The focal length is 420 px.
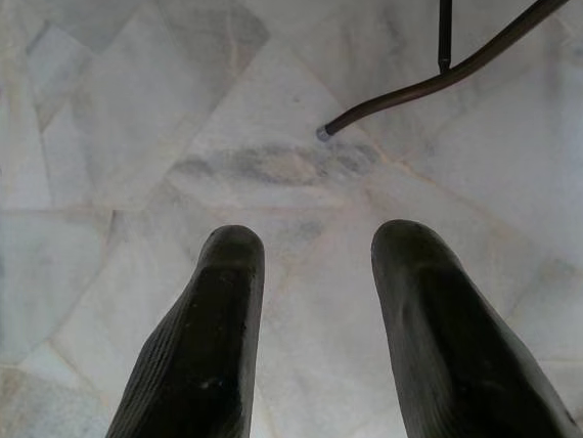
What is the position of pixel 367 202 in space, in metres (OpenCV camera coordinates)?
(0.127, -0.027, 0.720)

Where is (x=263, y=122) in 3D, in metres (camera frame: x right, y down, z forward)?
(-0.054, -0.180, 0.806)

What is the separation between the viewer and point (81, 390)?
0.773 meters

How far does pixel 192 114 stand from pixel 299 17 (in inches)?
11.19

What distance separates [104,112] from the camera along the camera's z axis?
89.7 cm

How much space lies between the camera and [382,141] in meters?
0.741

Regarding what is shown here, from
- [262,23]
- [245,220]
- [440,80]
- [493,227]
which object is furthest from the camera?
[262,23]

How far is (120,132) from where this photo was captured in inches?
34.52

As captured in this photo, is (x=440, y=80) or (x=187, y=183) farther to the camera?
(x=187, y=183)

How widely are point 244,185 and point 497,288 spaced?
452 mm

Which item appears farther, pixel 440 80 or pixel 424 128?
pixel 424 128

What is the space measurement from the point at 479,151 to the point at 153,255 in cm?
59.8

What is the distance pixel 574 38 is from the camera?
71.5cm

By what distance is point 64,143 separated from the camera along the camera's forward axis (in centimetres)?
90.4

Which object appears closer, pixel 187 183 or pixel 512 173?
pixel 512 173

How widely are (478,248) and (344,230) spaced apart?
0.211 m

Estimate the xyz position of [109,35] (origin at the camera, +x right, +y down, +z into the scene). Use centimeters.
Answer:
(-39.8, -40.1, 94.0)

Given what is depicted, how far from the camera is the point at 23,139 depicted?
36.74 inches

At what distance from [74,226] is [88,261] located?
3.25 inches

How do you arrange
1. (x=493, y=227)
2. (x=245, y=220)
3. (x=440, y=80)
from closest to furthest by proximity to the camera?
(x=440, y=80) → (x=493, y=227) → (x=245, y=220)

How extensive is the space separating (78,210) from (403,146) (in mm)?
643

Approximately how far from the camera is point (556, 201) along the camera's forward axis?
25.83 inches

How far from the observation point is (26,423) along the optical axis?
784 mm
